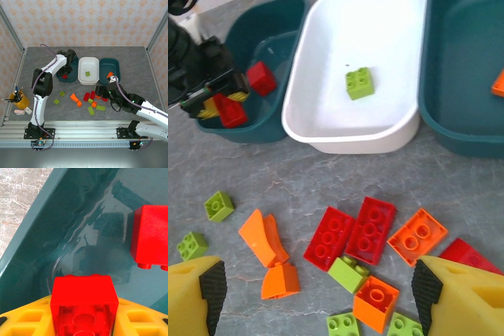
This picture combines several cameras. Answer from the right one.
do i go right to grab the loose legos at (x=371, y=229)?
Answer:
yes
